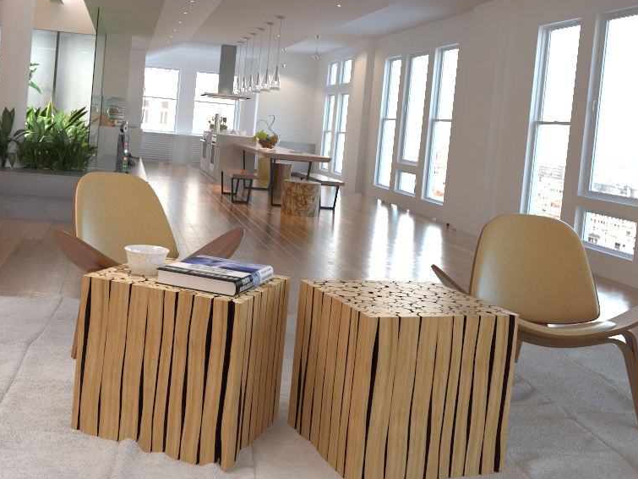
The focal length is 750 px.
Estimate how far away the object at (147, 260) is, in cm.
253.8
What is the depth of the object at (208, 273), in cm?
249.6
